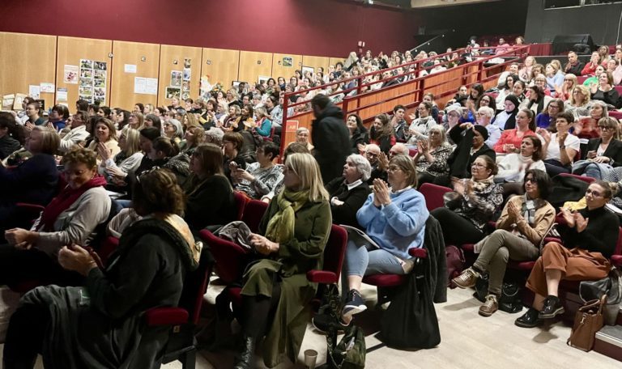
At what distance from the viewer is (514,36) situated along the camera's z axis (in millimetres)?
15664

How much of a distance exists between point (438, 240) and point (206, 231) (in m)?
1.42

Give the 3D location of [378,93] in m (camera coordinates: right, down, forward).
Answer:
(1.16, -1.56, 9.55)

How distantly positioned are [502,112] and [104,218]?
5670 mm

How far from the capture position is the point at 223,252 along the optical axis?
3.10 metres

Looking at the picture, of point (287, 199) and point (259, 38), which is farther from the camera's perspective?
point (259, 38)

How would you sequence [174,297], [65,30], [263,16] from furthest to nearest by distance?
[263,16], [65,30], [174,297]

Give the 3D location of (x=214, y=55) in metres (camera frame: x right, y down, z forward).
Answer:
(-2.41, -3.22, 13.88)

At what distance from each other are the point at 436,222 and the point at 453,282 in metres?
0.80

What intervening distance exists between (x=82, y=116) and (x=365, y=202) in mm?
4966

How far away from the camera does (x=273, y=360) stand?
2.75 meters

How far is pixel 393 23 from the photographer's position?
17.1 metres

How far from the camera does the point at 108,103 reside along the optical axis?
12453 millimetres

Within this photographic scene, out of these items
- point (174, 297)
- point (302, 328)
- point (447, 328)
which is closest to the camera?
point (174, 297)

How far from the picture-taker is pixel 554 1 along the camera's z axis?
12602mm

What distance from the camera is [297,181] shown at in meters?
3.04

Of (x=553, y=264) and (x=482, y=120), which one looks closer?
(x=553, y=264)

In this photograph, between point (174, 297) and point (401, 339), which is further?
point (401, 339)

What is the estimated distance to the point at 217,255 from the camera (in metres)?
3.15

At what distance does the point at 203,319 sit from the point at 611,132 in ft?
13.8

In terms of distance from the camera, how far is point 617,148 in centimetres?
520

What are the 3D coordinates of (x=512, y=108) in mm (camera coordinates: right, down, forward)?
(2482, -944, 6871)

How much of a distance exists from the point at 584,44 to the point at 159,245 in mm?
10926
